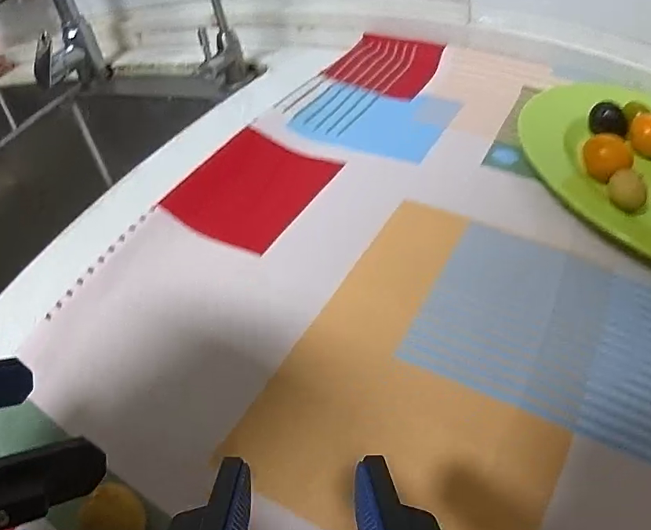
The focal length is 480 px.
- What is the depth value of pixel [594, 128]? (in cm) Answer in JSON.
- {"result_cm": 30.6}
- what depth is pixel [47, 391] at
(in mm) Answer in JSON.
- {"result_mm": 213}
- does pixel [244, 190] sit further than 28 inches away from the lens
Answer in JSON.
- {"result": false}
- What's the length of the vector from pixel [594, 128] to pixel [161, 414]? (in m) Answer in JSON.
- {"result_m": 0.337}
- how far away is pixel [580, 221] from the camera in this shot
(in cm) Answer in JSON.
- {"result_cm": 25.5}
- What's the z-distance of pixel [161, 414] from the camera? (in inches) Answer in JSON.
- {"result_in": 7.8}
